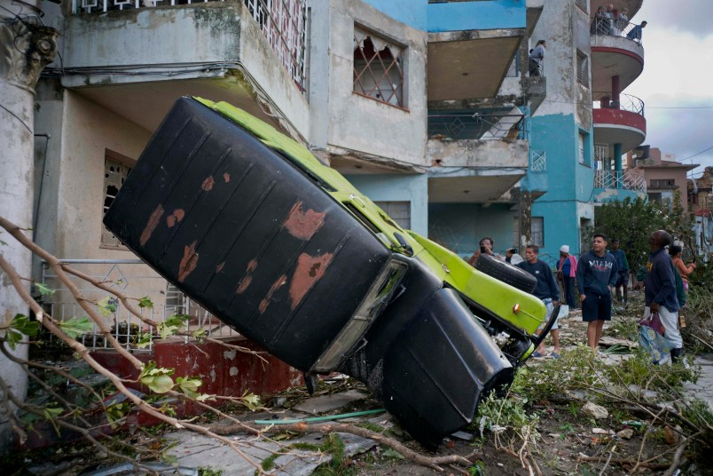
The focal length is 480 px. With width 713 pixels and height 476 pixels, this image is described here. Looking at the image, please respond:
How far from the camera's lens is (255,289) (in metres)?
2.85

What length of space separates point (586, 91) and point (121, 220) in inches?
776

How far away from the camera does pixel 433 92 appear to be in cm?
1335

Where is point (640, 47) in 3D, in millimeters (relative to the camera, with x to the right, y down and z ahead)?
(12771, -8547, 21531)

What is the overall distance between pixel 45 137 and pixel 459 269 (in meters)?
4.17

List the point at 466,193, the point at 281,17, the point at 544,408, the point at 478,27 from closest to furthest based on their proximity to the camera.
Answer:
the point at 544,408, the point at 281,17, the point at 478,27, the point at 466,193

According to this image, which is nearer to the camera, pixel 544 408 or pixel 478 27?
pixel 544 408

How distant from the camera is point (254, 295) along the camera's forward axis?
285 cm

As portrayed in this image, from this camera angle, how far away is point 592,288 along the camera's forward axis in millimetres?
6082

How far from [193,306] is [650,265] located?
5.15m

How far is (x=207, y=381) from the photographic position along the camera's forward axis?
13.2 feet

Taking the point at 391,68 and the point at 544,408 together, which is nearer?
the point at 544,408

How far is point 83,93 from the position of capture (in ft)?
16.4

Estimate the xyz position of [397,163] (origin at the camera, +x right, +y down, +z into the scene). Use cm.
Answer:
(86, -154, 994)

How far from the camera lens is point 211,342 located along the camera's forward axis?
410 cm

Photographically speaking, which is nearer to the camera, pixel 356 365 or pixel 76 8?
pixel 356 365

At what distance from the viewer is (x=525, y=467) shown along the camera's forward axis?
3047 mm

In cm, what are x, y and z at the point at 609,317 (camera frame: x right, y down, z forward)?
(323, 101, 611)

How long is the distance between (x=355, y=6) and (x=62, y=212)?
686 centimetres

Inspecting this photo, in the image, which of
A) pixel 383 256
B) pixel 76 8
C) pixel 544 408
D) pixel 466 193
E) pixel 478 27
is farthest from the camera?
pixel 466 193

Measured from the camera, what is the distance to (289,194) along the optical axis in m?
2.89

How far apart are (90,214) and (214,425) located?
9.51ft

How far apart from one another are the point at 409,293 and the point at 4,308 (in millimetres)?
2646
